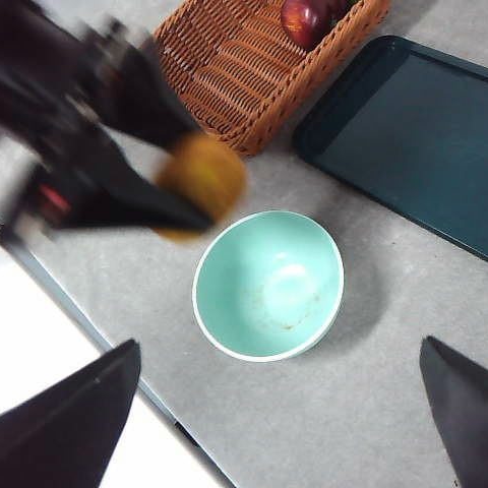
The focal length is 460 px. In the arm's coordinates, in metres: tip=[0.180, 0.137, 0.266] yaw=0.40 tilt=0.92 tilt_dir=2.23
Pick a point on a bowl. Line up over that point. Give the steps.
Bowl: pixel (268, 282)
Going straight down, the gripper lands at: (387, 444)
Gap right in the picture ≈ -0.088 m
Gap up in the picture ≈ 0.133 m
Picture right, in the arm's axes = (cos(yaw), sin(yaw)) = (cos(0.40), sin(0.40)) = (0.921, 0.389)
Picture up, in the arm's axes = (-sin(yaw), cos(yaw)) = (-0.389, 0.921)
Move = gap right × picture right + gap up × picture up = -0.088 × (0.921, 0.389) + 0.133 × (-0.389, 0.921) = (-0.133, 0.088) m
New position = tip + move = (0.180, 0.137) + (-0.133, 0.088) = (0.047, 0.225) m
Length of the move = √((-0.133)² + 0.088²) = 0.159 m
Already lined up (within 0.02 m)? 0.159 ≥ 0.02, so no
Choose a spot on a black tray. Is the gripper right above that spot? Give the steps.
Black tray: pixel (474, 151)
Going straight down, the gripper lands at: (387, 444)
Gap right in the picture ≈ 0.100 m
Gap up in the picture ≈ 0.228 m
Picture right, in the arm's axes = (cos(yaw), sin(yaw)) = (cos(0.40), sin(0.40)) = (0.921, 0.389)
Picture up, in the arm's axes = (-sin(yaw), cos(yaw)) = (-0.389, 0.921)
Move = gap right × picture right + gap up × picture up = 0.100 × (0.921, 0.389) + 0.228 × (-0.389, 0.921) = (0.003, 0.249) m
New position = tip + move = (0.180, 0.137) + (0.003, 0.249) = (0.183, 0.386) m
Length of the move = √(0.003² + 0.249²) = 0.249 m
Lined up (within 0.02 m)? 0.249 ≥ 0.02, so no
